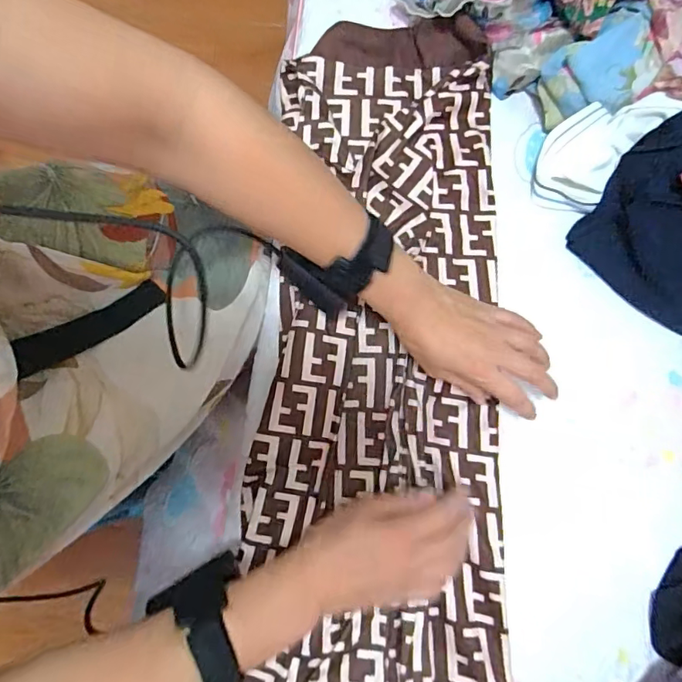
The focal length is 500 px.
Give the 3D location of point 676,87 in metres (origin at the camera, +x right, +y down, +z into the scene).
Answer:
(0.305, -0.232, 0.427)

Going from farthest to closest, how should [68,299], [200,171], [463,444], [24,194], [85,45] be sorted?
[463,444]
[68,299]
[24,194]
[200,171]
[85,45]

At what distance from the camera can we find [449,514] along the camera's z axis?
0.415 meters

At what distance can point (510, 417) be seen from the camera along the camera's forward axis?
19.64 inches

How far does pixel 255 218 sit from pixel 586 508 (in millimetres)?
406

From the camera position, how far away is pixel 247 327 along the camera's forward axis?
1.647 feet

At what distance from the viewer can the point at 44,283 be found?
1.357 feet

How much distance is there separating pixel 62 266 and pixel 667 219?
21.26 inches

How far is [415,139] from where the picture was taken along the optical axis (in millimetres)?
493

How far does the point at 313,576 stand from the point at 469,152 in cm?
40.5

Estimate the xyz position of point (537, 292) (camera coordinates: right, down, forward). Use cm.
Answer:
(19.6, -5.3, 50.4)

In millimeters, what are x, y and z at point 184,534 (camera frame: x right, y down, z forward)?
(-174, 207, 600)

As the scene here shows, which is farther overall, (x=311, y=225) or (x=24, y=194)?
(x=24, y=194)

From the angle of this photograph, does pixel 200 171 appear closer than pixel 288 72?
Yes

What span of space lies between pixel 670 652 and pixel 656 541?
0.269 ft

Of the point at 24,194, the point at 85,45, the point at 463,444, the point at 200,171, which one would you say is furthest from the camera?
the point at 463,444

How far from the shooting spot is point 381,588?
405mm

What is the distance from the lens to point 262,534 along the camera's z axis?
462mm

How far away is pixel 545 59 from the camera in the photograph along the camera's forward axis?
1.558ft

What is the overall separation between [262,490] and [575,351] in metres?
0.323

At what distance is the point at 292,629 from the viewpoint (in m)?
0.391

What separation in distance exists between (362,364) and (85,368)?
24.1cm

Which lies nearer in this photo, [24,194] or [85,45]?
[85,45]
